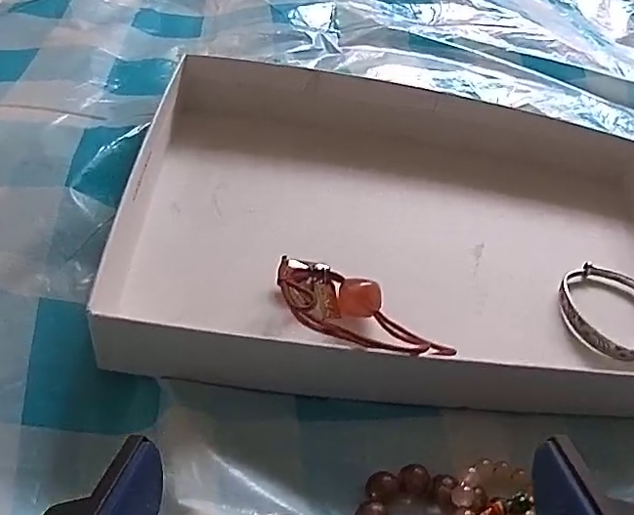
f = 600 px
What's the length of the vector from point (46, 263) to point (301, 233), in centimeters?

Around 11.7 cm

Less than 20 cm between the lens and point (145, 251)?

No

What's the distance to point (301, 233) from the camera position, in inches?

Around 11.1 in

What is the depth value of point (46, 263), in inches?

Around 9.3 in

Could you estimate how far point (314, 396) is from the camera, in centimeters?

Around 21.9 cm

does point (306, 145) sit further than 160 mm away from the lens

Yes

